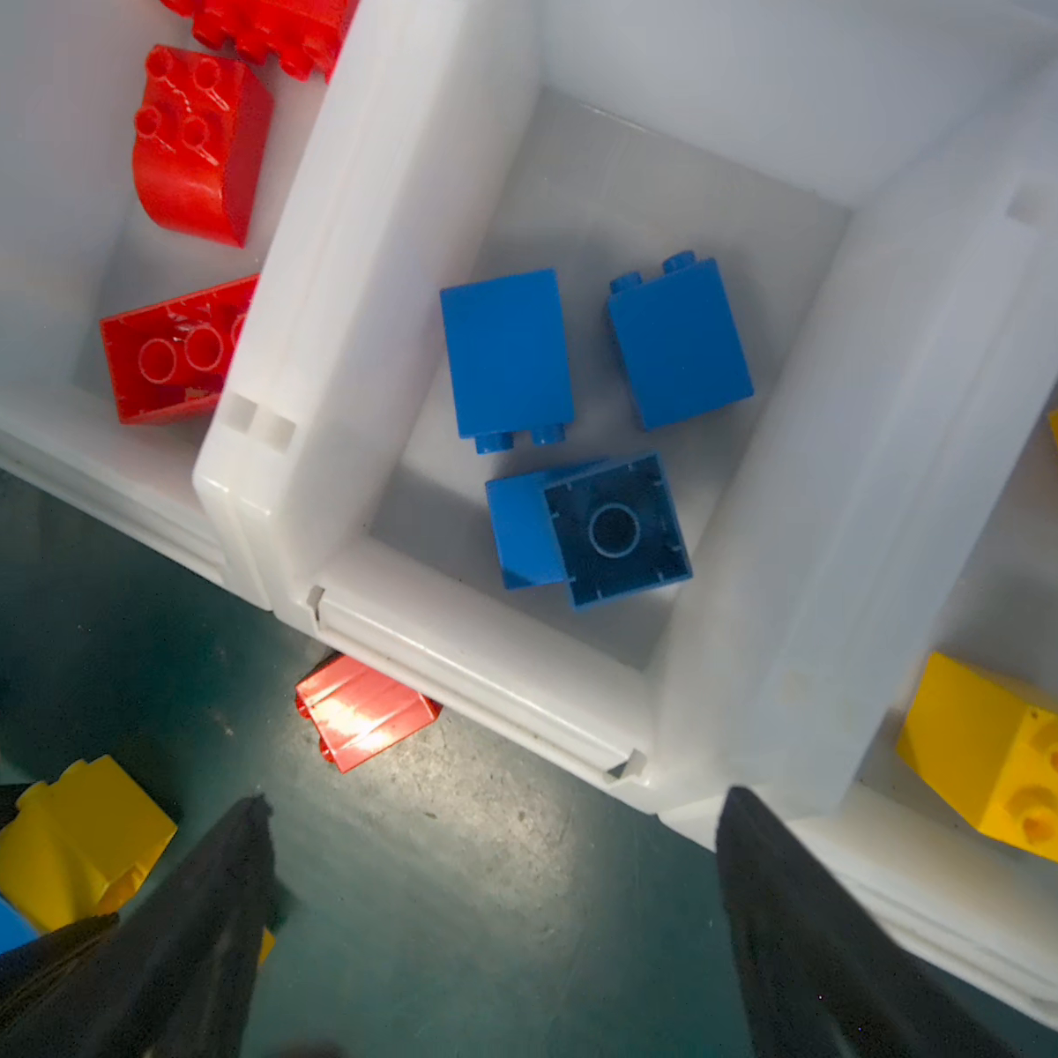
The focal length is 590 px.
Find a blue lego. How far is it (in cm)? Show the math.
Pixel: (503, 317)
Opposite edges: (451, 370), (568, 355)
Size in pixels = √((568 - 451)² + (370 - 355)²) = 118 px
Actual size ≈ 3.2 cm
Depth = focal length · actual size / size in pixels = 590 · 3.2 / 118 = 16.0 cm
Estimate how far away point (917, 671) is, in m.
0.180
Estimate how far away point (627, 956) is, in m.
0.200
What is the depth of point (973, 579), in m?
0.177
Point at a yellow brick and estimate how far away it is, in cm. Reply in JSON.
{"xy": [85, 839], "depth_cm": 20.2}
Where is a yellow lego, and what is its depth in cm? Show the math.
Pixel: (1044, 780)
Opposite edges: (1000, 841), (1057, 700)
Size in pixels = √((1057 - 1000)² + (841 - 700)²) = 152 px
Actual size ≈ 3.5 cm
Depth = focal length · actual size / size in pixels = 590 · 3.5 / 152 = 13.6 cm
